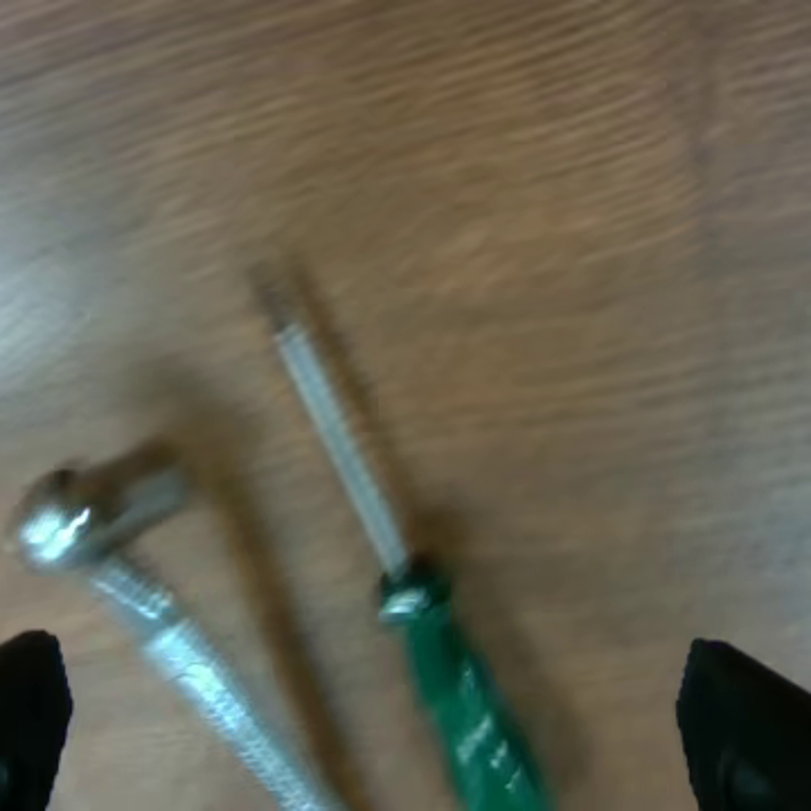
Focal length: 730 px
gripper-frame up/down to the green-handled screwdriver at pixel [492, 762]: Down: 5.2 centimetres
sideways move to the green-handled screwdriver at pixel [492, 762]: Right: 2.4 centimetres
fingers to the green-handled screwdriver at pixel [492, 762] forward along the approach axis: 2.9 centimetres
